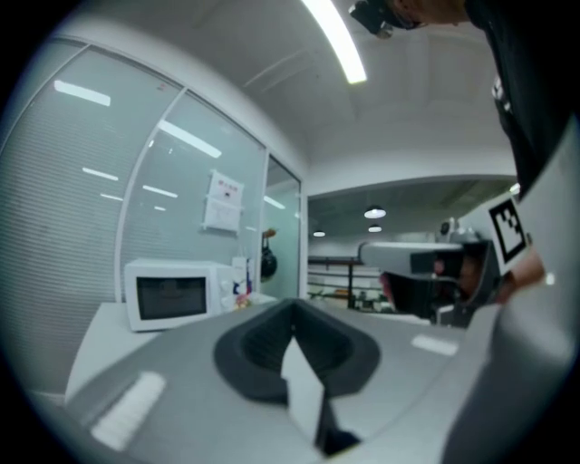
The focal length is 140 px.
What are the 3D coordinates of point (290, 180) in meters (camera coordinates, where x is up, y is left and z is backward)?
(0.847, 0.014, -2.140)

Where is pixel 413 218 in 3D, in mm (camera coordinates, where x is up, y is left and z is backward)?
(591, -5164, -4635)

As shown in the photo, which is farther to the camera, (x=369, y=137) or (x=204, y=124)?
(x=369, y=137)

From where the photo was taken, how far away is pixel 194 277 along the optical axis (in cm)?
46.2

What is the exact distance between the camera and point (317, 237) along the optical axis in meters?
6.812

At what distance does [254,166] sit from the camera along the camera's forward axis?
1.356 metres

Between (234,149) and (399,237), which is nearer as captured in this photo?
(234,149)

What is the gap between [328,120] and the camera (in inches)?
86.30

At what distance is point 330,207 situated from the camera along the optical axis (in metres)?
5.898

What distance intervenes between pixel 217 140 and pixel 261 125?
0.788m

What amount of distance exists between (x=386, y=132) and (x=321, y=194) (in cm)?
157.0

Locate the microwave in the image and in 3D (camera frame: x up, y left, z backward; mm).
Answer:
(172, 292), at (-222, 442, -391)

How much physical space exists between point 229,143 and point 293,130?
5.201 feet

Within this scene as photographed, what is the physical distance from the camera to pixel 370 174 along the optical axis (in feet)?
5.926

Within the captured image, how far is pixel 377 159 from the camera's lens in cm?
176.0

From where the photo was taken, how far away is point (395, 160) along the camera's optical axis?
5.228 feet

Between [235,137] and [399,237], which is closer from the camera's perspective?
[235,137]

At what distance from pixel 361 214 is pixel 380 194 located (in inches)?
59.90
